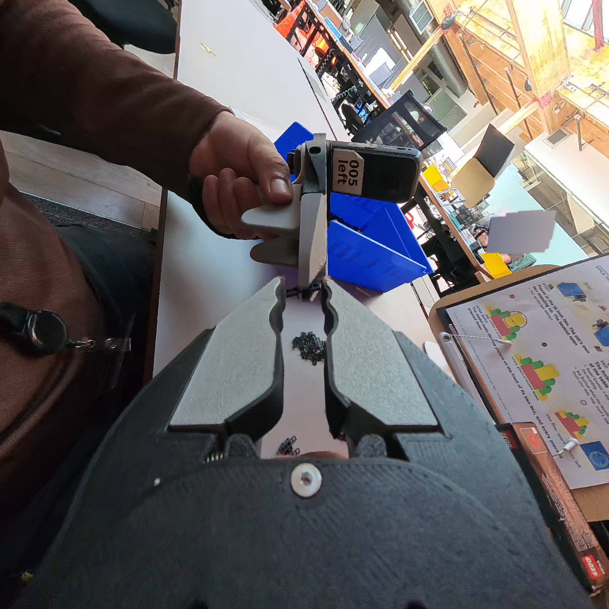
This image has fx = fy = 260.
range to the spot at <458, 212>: 205.8 centimeters
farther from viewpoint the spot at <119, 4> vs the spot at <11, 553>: the spot at <119, 4>
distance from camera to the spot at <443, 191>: 206.4 centimeters
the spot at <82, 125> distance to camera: 22.9 centimeters
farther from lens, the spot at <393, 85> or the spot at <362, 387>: the spot at <393, 85>
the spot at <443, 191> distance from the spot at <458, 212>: 20.8 centimeters
